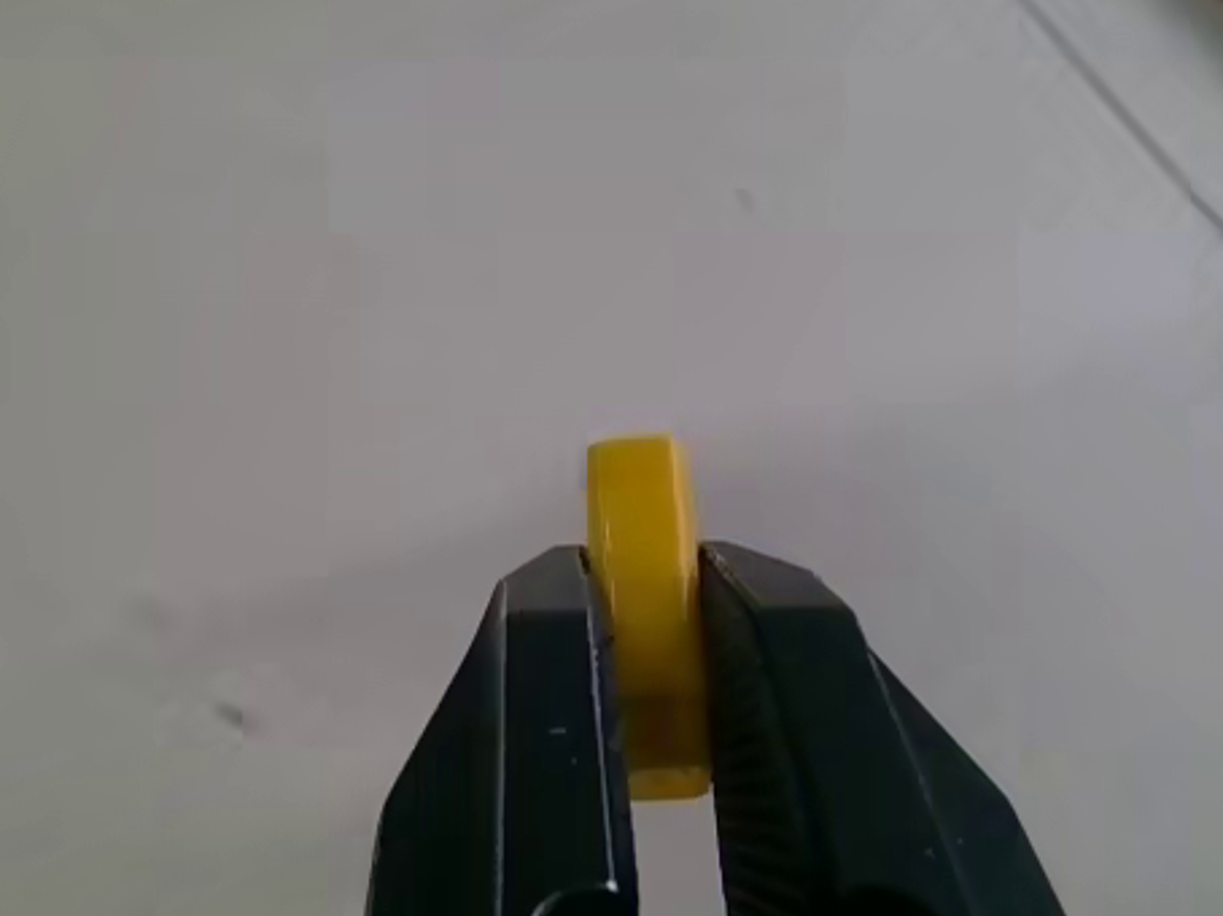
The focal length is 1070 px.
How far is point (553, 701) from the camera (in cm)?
7.1
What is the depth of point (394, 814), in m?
0.067
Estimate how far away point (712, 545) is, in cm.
9.5
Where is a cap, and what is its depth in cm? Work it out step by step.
Position in the image: (642, 594)
Edges: (636, 436), (658, 799)
Apparent span = sqrt((658 - 636)^2 + (799 - 436)^2) = 364 px
True span ≈ 3.3 cm
Distance = focal length * true span / apparent span = 1070 * 3.3 / 364 = 9.7 cm
